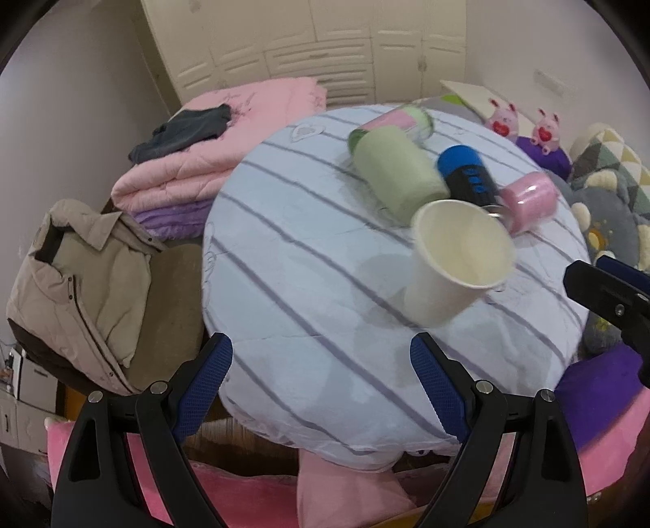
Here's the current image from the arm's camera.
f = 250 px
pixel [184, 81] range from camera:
1407 millimeters.
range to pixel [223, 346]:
102 millimeters.
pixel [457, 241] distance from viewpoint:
172 millimeters.
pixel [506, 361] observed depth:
161 millimeters.
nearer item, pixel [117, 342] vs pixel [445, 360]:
Pixel [445, 360].
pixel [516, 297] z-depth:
191 millimeters.
